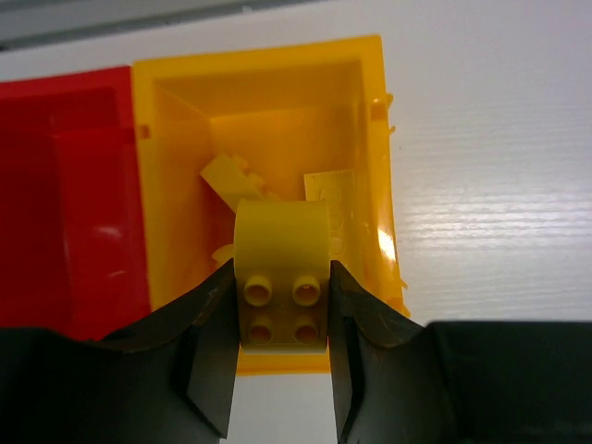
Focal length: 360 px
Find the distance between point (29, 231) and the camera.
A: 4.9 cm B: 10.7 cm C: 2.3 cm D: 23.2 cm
D

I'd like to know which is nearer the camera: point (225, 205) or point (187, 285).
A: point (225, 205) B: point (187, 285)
B

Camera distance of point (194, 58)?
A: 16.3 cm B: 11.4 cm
A

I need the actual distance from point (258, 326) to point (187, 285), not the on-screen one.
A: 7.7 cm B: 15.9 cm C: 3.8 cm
A

